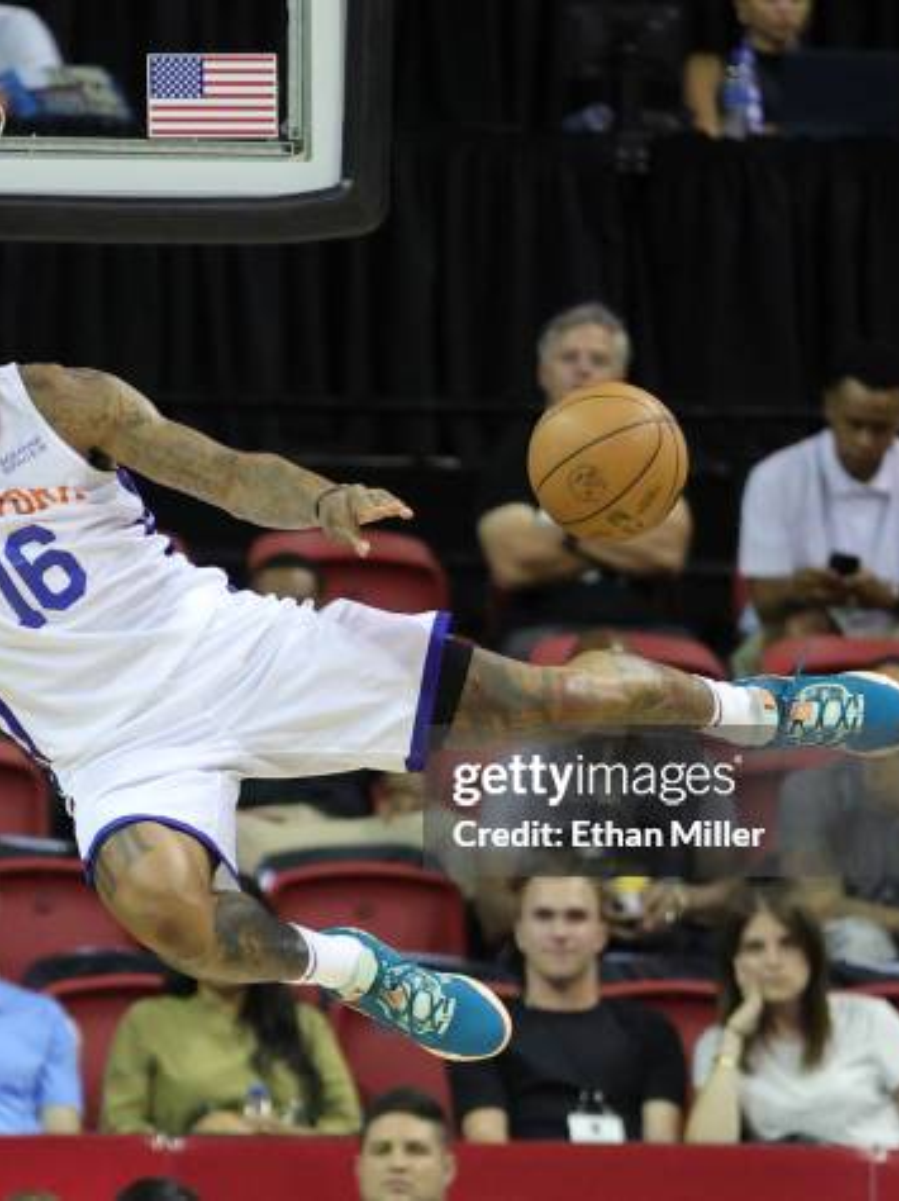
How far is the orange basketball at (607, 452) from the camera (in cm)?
1089.2
